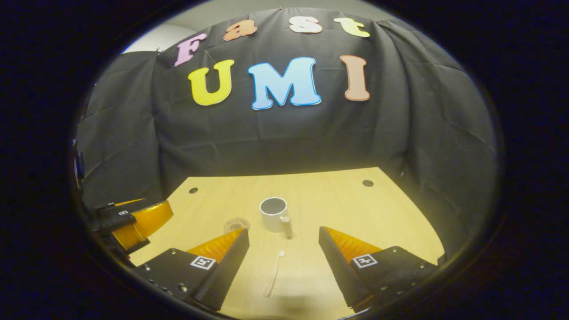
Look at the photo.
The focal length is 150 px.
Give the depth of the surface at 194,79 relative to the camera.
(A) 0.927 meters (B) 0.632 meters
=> B
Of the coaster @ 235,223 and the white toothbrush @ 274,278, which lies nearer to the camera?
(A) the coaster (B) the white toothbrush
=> B
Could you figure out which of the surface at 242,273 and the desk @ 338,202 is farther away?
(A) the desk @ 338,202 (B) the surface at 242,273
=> A
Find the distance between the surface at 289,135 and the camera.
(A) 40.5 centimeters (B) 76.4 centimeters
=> B
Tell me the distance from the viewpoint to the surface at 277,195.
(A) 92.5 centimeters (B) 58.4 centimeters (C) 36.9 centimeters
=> B
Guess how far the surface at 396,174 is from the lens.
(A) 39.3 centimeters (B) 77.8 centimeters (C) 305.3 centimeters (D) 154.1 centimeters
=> B
